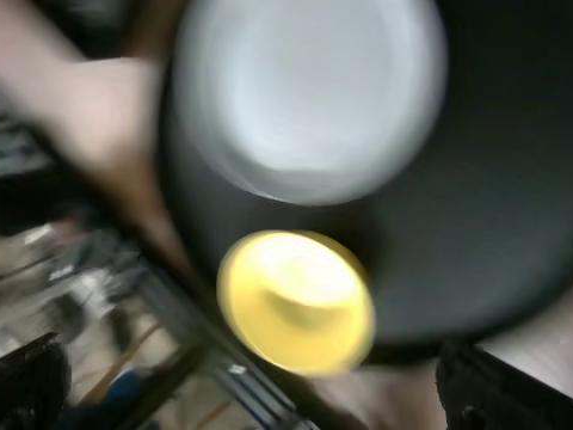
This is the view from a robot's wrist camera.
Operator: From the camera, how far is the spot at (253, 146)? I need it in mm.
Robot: The depth is 330 millimeters.
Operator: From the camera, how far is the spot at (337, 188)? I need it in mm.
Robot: The depth is 314 millimeters.
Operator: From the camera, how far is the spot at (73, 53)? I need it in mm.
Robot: The depth is 362 millimeters.
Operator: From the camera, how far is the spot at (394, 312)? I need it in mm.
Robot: The depth is 326 millimeters.
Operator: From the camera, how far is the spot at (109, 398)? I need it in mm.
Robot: The depth is 320 millimeters.
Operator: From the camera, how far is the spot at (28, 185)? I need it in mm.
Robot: The depth is 367 millimeters.
